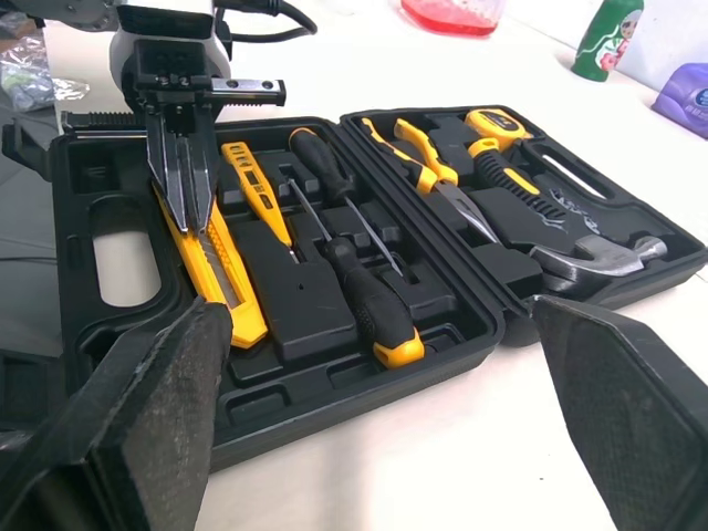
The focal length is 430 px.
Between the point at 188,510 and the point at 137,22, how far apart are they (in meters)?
0.247

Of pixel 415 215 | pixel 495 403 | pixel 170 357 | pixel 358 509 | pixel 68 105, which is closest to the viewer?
pixel 170 357

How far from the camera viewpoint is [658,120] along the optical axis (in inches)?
22.47

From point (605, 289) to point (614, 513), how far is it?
0.202 metres

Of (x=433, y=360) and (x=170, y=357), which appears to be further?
(x=433, y=360)

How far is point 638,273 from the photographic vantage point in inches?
10.33

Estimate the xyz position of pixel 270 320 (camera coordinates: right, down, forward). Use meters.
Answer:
(-0.039, 0.025, 0.204)

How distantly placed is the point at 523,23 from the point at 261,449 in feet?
3.044

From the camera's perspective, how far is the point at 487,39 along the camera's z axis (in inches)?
27.88

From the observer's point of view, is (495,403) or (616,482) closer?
(616,482)

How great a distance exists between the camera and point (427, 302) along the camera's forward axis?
22.7cm

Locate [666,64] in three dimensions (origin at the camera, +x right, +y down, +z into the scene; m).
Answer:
(0.471, -0.303, 0.644)

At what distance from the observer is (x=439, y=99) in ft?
1.594

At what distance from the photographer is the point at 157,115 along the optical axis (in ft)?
0.786

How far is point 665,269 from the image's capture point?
0.877ft

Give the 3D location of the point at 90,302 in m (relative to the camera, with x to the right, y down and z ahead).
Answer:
(-0.114, 0.016, 0.186)

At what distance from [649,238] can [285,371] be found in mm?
264

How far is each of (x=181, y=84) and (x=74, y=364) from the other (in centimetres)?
14.9

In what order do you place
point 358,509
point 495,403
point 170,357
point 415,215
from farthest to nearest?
point 415,215
point 495,403
point 358,509
point 170,357

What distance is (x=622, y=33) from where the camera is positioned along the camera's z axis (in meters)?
0.606

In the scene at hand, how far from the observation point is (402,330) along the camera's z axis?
20.0 cm

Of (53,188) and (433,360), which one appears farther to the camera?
(53,188)

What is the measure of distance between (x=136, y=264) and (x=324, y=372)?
0.119 metres
